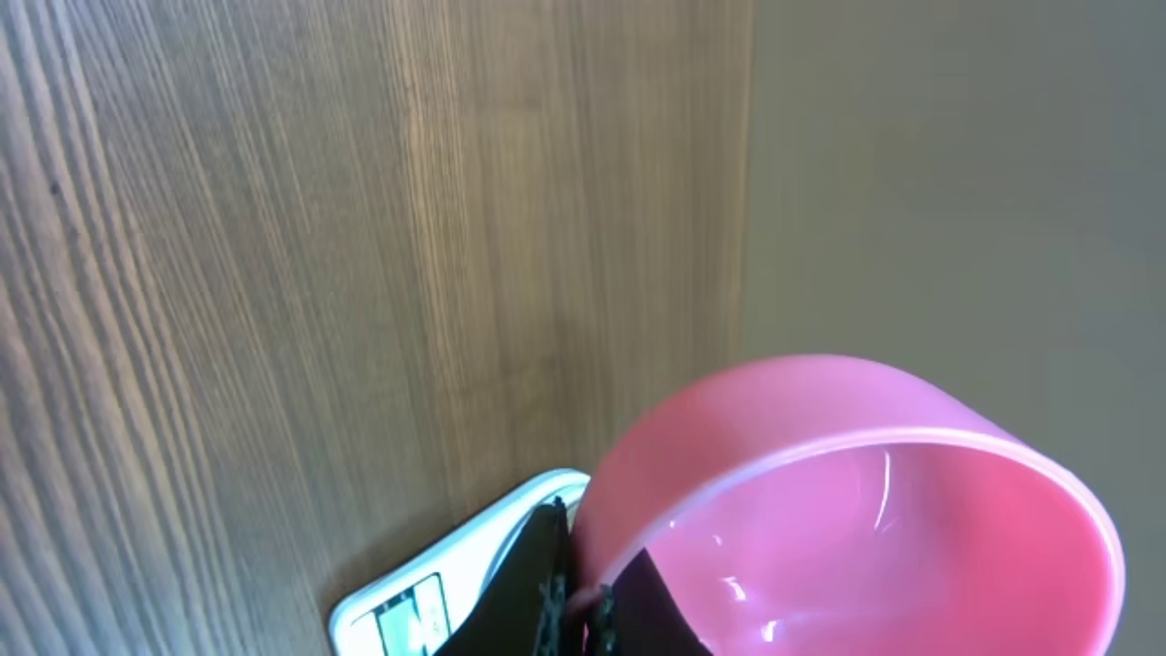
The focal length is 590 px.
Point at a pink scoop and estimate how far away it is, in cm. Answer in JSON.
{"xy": [857, 525], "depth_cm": 11.9}
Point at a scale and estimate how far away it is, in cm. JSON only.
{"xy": [398, 618], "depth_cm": 33.3}
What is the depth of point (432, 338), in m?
0.336
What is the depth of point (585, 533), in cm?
8.3
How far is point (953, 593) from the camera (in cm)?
11.4
